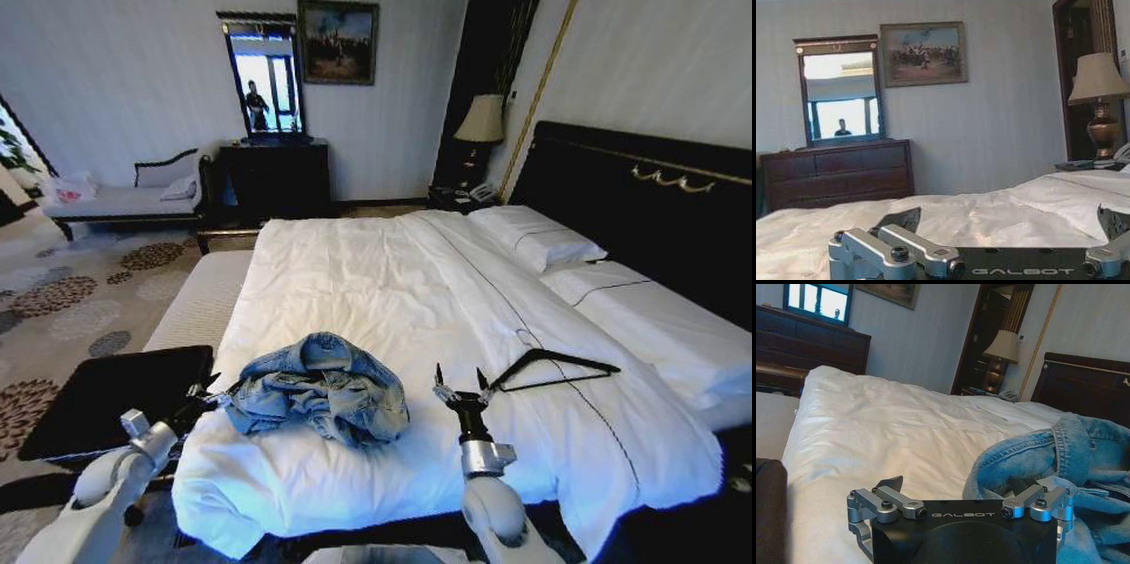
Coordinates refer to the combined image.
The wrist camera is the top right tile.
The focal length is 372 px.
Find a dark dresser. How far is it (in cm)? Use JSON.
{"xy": [835, 174], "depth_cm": 296.3}
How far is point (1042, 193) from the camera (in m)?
1.296
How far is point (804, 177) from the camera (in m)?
2.921
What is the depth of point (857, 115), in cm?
342.7
